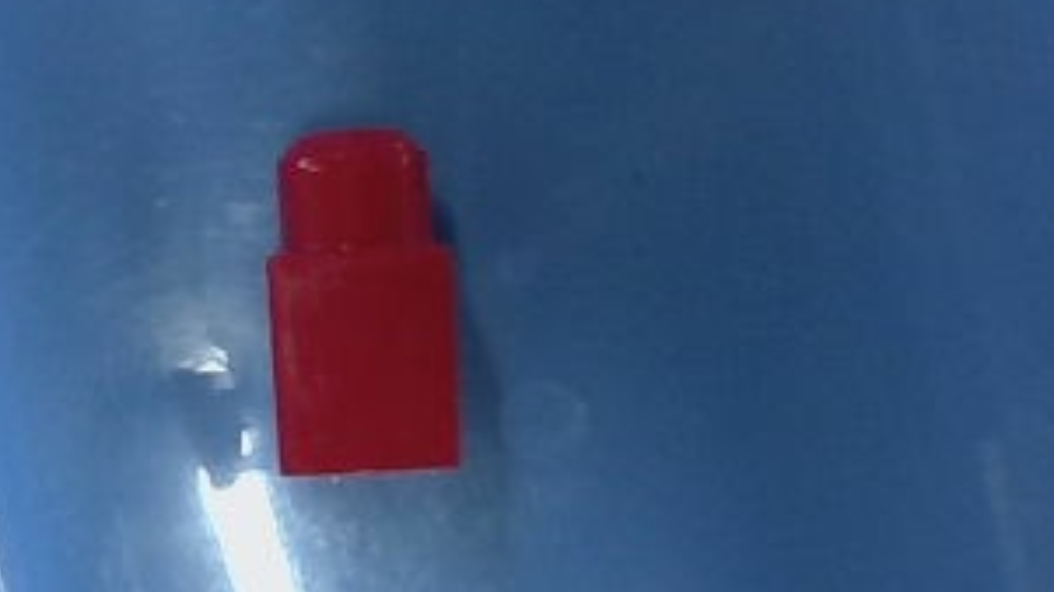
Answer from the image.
### wondering how long the red block located at <362, 271> is
A ruler laid along the red block located at <362, 271> would read about 2.3 inches.

### the red block located at <362, 271> how wide
The red block located at <362, 271> measures 1.2 inches across.

